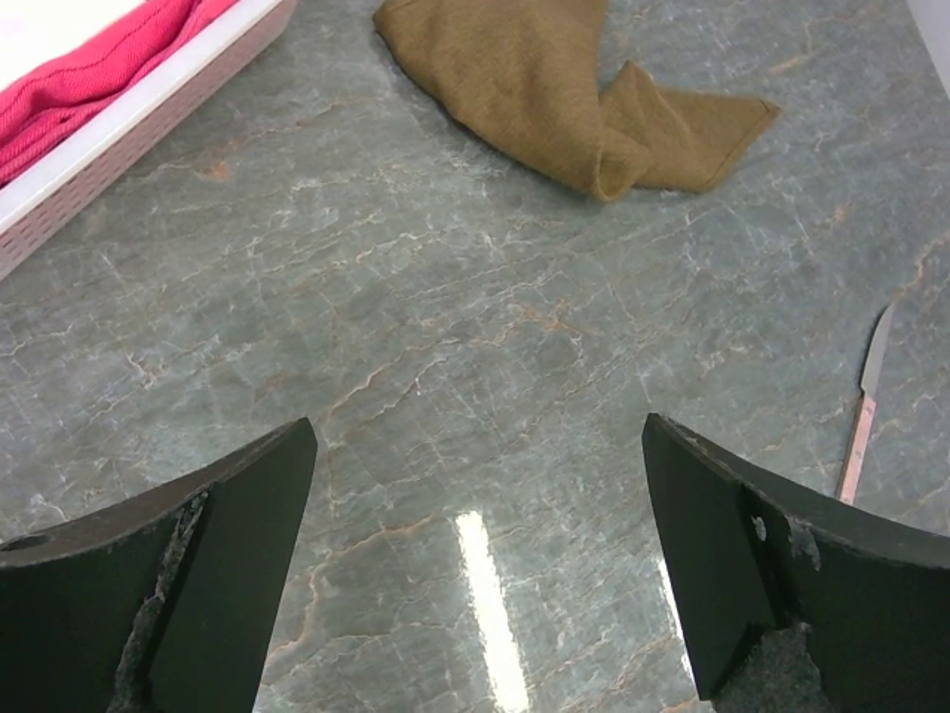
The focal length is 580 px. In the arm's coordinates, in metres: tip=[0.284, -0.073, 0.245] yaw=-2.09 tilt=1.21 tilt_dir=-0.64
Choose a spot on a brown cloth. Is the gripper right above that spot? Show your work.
Brown cloth: at (509, 66)
Where the gripper would land: (366, 499)
Offset right in the picture ≈ 0.077 m
Offset up in the picture ≈ 0.305 m
Picture right, in the arm's axes = (cos(yaw), sin(yaw)) = (cos(-2.09), sin(-2.09)) = (-0.496, -0.868)
Picture up, in the arm's axes = (-sin(yaw), cos(yaw)) = (0.868, -0.496)
Move = offset right × picture right + offset up × picture up = 0.077 × (-0.496, -0.868) + 0.305 × (0.868, -0.496) = (0.227, -0.218) m
New position = tip + move = (0.284, -0.073) + (0.227, -0.218) = (0.511, -0.291) m
Distance to move = √(0.227² + (-0.218)²) = 0.315 m
Lined up (within 0.02 m)? 0.315 ≥ 0.02, so no
